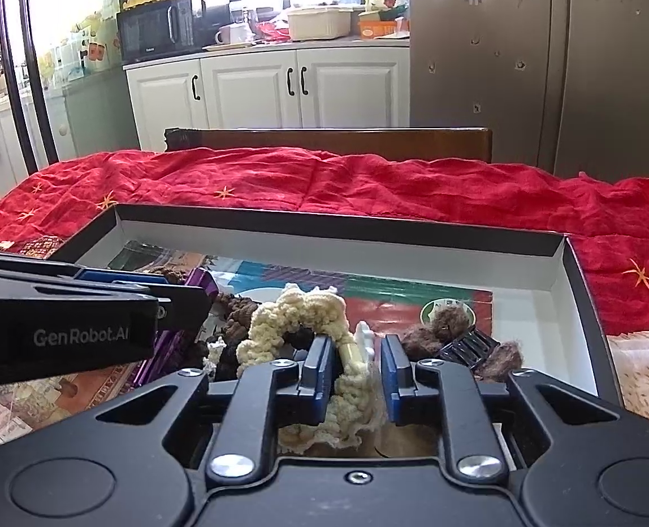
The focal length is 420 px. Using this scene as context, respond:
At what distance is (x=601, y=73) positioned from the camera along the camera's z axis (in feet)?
2.951

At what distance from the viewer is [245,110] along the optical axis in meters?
1.685

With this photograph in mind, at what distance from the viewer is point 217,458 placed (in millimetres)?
59

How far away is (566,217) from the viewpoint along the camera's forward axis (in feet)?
0.986

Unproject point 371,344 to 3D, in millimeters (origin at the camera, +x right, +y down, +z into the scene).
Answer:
(16, 27, 140)

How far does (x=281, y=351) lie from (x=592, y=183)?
1.180 feet

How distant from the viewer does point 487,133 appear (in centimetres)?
43.7

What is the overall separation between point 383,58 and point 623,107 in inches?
34.02

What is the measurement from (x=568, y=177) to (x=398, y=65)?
728 mm

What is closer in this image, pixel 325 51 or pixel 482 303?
pixel 482 303

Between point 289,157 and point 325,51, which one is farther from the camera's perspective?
point 325,51

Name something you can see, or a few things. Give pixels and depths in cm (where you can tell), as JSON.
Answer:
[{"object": "cream knitted scrunchie", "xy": [304, 327]}, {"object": "gold-coloured tube", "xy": [351, 358], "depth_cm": 13.3}, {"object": "red cloth", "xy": [418, 191], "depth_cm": 35.1}]

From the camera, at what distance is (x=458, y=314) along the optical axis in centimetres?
17.7

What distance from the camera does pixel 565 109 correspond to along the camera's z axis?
993 mm

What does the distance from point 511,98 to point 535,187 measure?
87.3 centimetres

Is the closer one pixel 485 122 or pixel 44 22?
pixel 485 122

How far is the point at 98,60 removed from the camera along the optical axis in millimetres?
1674

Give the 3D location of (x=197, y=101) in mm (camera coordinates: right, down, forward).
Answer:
(-576, -706, 1716)
